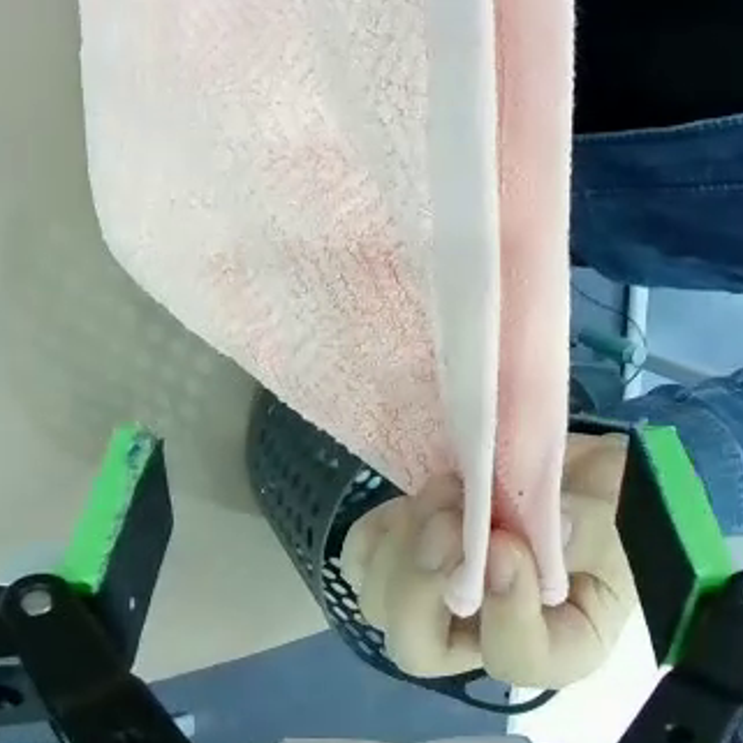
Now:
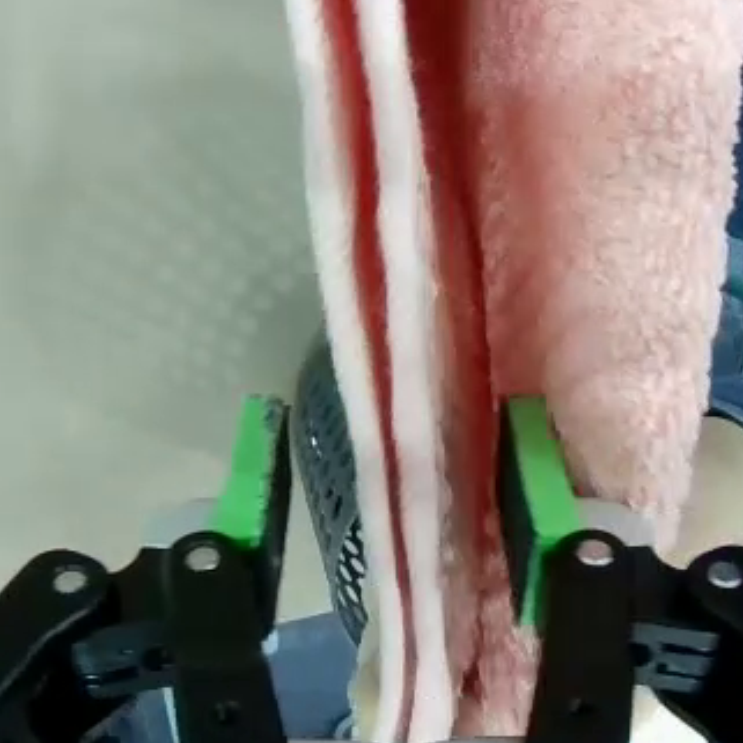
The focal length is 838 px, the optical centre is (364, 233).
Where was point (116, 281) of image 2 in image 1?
[84, 320]
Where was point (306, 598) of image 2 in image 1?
[262, 627]
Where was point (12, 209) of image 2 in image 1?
out of view
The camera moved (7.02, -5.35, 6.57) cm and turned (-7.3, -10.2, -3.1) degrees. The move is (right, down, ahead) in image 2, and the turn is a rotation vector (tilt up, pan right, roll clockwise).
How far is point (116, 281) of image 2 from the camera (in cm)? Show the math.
In image 1: (84, 320)
Lens distortion: too large to triangulate
Estimated depth ≈ 55.2 cm
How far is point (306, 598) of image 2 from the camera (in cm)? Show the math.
In image 1: (262, 627)
Lens distortion: too large to triangulate
Estimated depth ≈ 68.0 cm
